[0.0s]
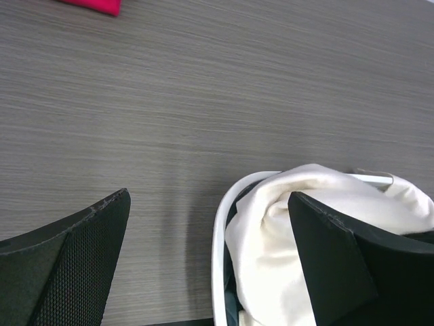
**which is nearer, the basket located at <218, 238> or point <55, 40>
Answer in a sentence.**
In the depth comparison of the basket located at <218, 238> and point <55, 40>, the closer one is the basket located at <218, 238>.

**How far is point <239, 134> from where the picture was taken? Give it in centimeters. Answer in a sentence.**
Looking through the camera, point <239, 134> is about 41.5 centimetres away.

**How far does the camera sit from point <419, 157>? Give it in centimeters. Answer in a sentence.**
Point <419, 157> is at a depth of 54.0 centimetres.

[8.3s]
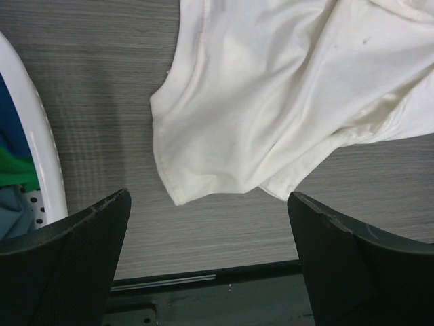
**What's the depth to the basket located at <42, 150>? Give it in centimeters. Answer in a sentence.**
From where the picture was taken, the basket located at <42, 150> is about 16.2 centimetres away.

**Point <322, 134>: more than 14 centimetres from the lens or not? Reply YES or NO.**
YES

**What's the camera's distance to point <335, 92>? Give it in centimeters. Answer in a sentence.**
The range from the camera to point <335, 92> is 27.4 centimetres.

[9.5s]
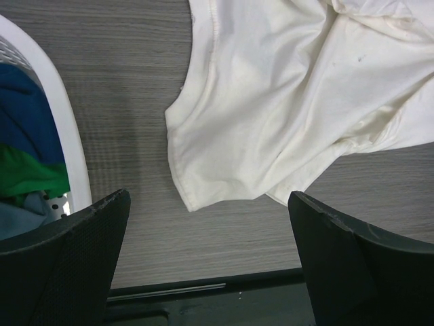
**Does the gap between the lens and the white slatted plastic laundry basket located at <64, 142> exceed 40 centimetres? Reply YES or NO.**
NO

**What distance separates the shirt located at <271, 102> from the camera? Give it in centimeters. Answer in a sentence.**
The photo places the shirt located at <271, 102> at a depth of 28.1 centimetres.

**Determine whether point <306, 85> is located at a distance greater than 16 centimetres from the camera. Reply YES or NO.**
YES

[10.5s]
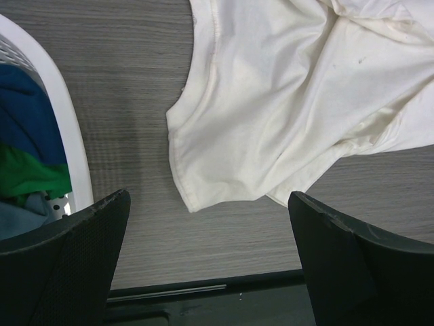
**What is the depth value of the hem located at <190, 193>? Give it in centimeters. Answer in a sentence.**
The camera's distance to the hem located at <190, 193> comes out to 26.1 centimetres.

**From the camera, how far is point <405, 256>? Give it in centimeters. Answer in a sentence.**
The distance from the camera to point <405, 256> is 6.1 centimetres.

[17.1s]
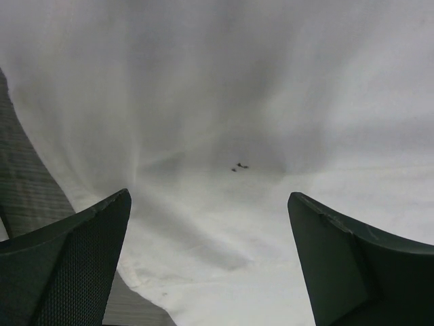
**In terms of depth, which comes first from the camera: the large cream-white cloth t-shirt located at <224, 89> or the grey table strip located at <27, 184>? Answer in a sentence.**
Between the large cream-white cloth t-shirt located at <224, 89> and the grey table strip located at <27, 184>, the one closer to the camera is the large cream-white cloth t-shirt.

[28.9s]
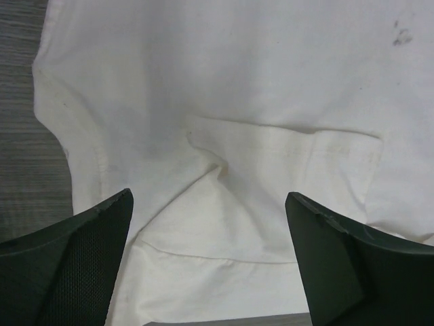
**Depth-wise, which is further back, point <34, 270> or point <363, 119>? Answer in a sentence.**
Between point <363, 119> and point <34, 270>, the one that lies farther from the camera is point <363, 119>.

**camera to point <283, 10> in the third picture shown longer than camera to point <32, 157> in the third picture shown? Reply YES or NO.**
YES

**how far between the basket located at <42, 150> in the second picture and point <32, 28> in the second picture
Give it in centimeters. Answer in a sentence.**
In the real scene, the basket located at <42, 150> in the second picture and point <32, 28> in the second picture are separated by 13.0 centimetres, point to point.

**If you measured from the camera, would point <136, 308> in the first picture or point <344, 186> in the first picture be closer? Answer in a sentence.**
Weighing point <136, 308> in the first picture against point <344, 186> in the first picture for camera distance, the nearer is point <344, 186> in the first picture.

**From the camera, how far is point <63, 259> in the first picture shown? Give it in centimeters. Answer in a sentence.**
Looking through the camera, point <63, 259> in the first picture shown is about 8.3 centimetres away.

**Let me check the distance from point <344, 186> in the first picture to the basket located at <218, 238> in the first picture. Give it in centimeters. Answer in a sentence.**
Measured in 3D, the distance from point <344, 186> in the first picture to the basket located at <218, 238> in the first picture is 14.1 centimetres.

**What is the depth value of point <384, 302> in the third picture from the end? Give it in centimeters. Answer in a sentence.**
By my estimate, point <384, 302> in the third picture from the end is 6.9 centimetres from the camera.

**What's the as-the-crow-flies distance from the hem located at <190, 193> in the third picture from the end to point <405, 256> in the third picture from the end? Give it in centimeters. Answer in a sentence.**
The distance of the hem located at <190, 193> in the third picture from the end from point <405, 256> in the third picture from the end is about 21.2 centimetres.

